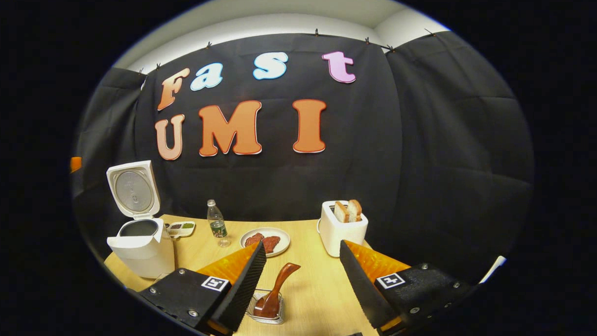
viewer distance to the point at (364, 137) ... 77 cm.
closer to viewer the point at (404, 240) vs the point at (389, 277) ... The point at (389, 277).
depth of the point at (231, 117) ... 72 cm.
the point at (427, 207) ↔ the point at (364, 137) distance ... 54 cm.
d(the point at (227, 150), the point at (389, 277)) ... 83 cm.
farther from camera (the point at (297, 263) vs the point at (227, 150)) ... The point at (227, 150).
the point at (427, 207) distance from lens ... 57 cm.
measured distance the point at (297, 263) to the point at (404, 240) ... 68 cm.
